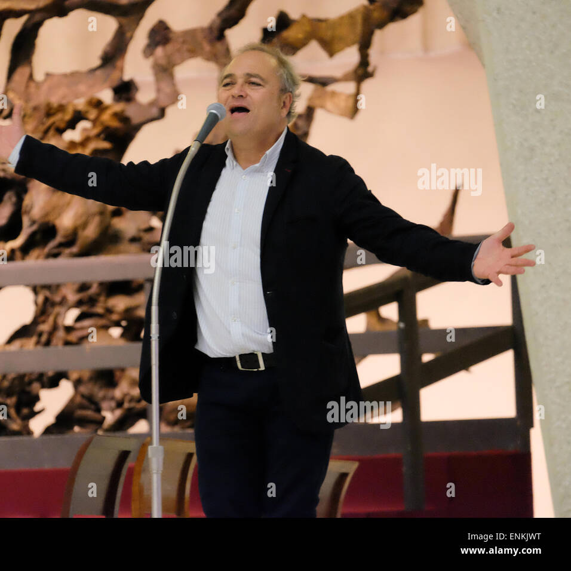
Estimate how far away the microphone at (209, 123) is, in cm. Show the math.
Opposite edges: (219, 103), (202, 143)
Physical size parallel to the image plane ≈ 10.4 cm
Apparent size = sqrt((219 - 202)^2 + (143 - 103)^2) = 43 px
Focal length ≈ 4850 px
Distance from the camera = focal length * physical size / apparent size = 4850 * 10.4 / 43 = 1173.0 cm
